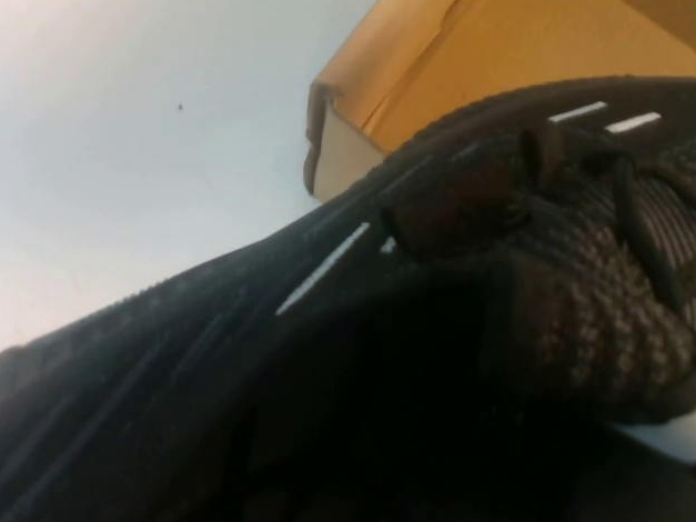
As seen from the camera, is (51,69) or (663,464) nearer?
(663,464)

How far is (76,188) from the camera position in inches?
14.24

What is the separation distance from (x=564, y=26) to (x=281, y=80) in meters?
0.172

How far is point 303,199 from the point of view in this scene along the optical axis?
37.1cm

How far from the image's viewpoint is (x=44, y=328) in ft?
1.135

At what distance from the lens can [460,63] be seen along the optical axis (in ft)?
1.285

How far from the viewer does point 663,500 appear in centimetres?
7.0

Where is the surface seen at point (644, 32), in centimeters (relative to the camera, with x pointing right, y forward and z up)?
(17.7, 40.6, 13.6)

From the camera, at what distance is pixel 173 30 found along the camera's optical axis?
0.384 m

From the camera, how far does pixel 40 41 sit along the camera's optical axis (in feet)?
1.232

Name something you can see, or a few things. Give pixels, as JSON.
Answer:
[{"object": "shoe", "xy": [436, 328]}]

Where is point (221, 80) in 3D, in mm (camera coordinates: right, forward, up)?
(-72, 381, 102)

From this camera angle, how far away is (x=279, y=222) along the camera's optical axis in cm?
36.7

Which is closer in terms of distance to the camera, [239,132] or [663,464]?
[663,464]

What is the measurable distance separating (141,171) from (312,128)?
0.144 meters

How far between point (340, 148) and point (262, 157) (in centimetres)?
12.4

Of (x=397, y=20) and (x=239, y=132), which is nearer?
(x=397, y=20)
